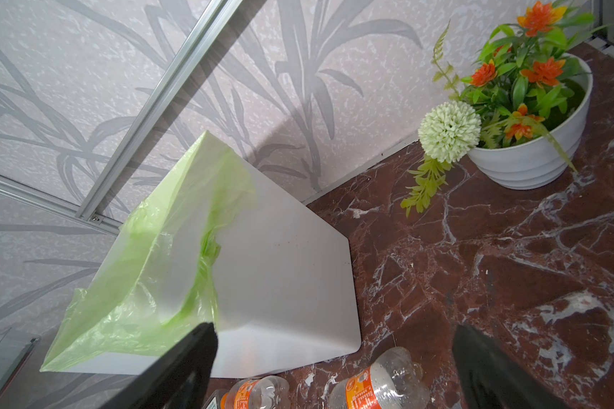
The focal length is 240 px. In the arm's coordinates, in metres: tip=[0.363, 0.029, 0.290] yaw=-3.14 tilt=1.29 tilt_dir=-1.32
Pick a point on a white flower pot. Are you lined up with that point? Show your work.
White flower pot: at (522, 166)
Where the gripper would land, going straight down: (499, 391)
Gap right in the picture ≈ 0.118 m
Gap up in the picture ≈ 0.177 m
Picture right, in the arm's axes = (cos(yaw), sin(yaw)) = (cos(-3.14), sin(-3.14)) = (-1.000, -0.002)
Picture up, in the arm's axes = (-sin(yaw), cos(yaw)) = (0.002, -1.000)
Move = gap right × picture right + gap up × picture up = 0.118 × (-1.000, -0.002) + 0.177 × (0.002, -1.000) = (-0.118, -0.177) m
Target = tip + move = (0.363, 0.029) + (-0.118, -0.177) = (0.245, -0.148) m
Length of the move = √((-0.118)² + (-0.177)²) = 0.213 m
Lined up (within 0.02 m)? 0.213 ≥ 0.02, so no
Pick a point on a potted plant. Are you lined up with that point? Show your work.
Potted plant: at (512, 120)
Where the gripper would land, going straight down: (499, 391)
Gap right in the picture ≈ 0.122 m
Gap up in the picture ≈ 0.179 m
Picture right, in the arm's axes = (cos(yaw), sin(yaw)) = (cos(-3.14), sin(-3.14)) = (-1.000, -0.002)
Picture up, in the arm's axes = (-sin(yaw), cos(yaw)) = (0.002, -1.000)
Move = gap right × picture right + gap up × picture up = 0.122 × (-1.000, -0.002) + 0.179 × (0.002, -1.000) = (-0.122, -0.179) m
Target = tip + move = (0.363, 0.029) + (-0.122, -0.179) = (0.241, -0.150) m
Length of the move = √((-0.122)² + (-0.179)²) = 0.217 m
Lined up (within 0.02 m)? 0.217 ≥ 0.02, so no
